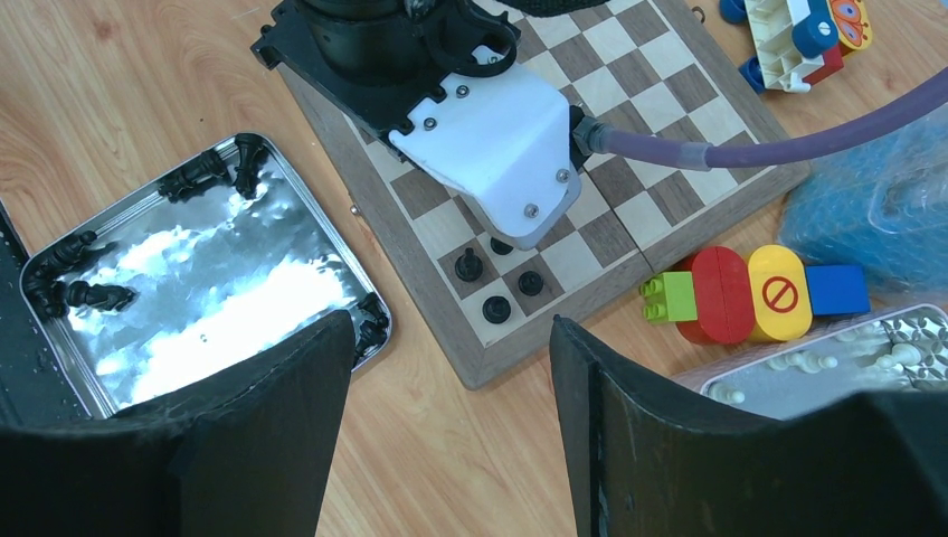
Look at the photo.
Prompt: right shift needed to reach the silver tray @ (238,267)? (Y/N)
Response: N

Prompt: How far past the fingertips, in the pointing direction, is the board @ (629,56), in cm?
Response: Close to 25.7cm.

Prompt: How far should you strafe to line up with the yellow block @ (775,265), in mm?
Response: 206mm right.

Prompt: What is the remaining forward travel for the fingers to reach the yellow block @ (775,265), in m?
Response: 0.119m along the approach axis.

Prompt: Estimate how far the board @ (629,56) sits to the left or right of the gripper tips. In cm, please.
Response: My estimate is 12.1cm right.

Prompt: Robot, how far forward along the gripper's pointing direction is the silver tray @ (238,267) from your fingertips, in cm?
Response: 12.5cm forward.

